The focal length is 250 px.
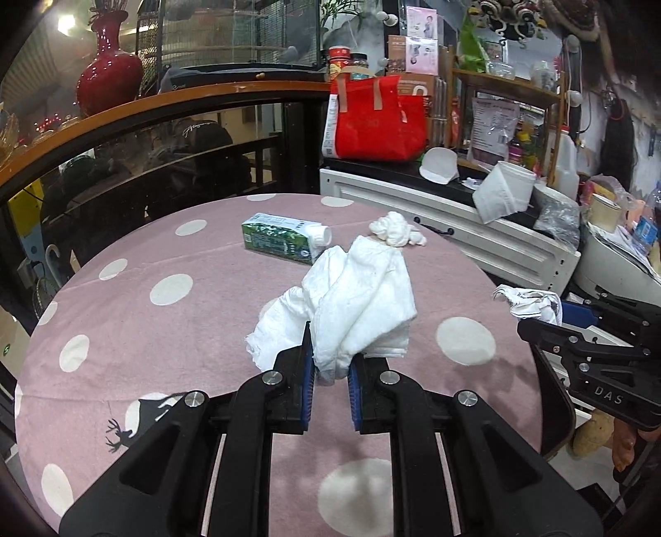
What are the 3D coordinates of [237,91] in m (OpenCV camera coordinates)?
(-0.215, -0.405, 0.452)

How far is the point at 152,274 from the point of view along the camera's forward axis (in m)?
0.333

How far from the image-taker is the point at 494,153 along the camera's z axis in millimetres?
577

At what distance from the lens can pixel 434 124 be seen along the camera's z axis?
0.710m

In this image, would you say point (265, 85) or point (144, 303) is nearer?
point (144, 303)

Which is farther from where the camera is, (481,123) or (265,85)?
(481,123)

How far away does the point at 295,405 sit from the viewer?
0.219 ft

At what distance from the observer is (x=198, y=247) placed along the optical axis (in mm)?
395

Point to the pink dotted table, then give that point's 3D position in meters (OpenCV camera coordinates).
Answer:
[145, 331], at (-0.226, 0.077, 0.241)

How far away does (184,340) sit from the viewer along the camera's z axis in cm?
23.6

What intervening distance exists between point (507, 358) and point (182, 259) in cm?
47.0

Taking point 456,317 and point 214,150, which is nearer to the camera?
point 456,317

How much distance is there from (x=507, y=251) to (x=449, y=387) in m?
0.461

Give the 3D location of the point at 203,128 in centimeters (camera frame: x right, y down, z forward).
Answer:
(-79.5, -86.5, 126.7)

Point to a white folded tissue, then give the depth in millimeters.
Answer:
(355,302), 99 millimeters

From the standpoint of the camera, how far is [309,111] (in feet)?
3.500

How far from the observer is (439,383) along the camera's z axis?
7.84 inches

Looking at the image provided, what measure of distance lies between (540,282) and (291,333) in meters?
0.631

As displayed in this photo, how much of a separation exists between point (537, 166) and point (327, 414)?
0.826 m
